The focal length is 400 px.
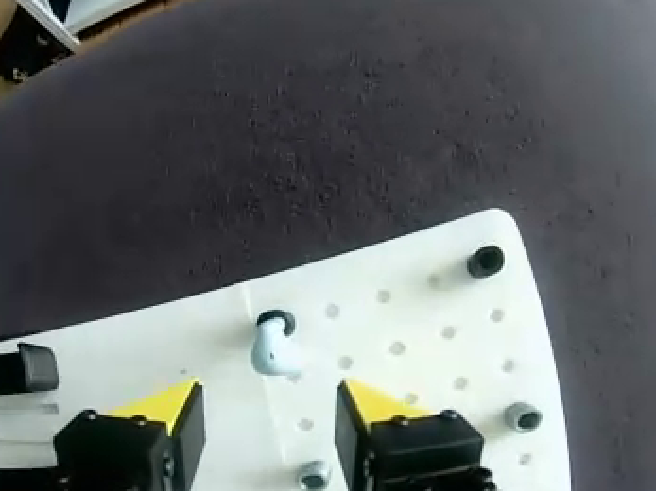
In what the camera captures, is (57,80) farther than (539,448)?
Yes

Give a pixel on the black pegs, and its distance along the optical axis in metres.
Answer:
(314, 476), 0.129 metres

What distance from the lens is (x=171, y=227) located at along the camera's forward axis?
0.173 meters

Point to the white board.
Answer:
(437, 321)

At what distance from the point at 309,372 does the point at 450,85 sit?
0.142 m

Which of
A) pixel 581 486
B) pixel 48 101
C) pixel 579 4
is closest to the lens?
pixel 581 486

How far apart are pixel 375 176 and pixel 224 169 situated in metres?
0.068

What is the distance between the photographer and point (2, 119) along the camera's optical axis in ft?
0.690

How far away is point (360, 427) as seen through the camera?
8.7 cm

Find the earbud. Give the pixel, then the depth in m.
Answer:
[276, 348], 0.115 m

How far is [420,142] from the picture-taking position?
16.8 centimetres

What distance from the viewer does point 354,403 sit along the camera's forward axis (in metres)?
0.096

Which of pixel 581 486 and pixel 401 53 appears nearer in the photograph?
pixel 581 486

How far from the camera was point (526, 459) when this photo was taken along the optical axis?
0.423ft

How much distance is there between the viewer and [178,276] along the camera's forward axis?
0.550 ft

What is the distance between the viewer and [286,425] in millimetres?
142

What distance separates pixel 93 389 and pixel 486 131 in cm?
21.5

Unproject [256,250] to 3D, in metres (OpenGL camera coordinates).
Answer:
(-0.030, -0.002, -0.166)

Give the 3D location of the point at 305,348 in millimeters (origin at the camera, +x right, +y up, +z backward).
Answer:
(-8, -39, -148)

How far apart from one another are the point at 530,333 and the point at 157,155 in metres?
0.187
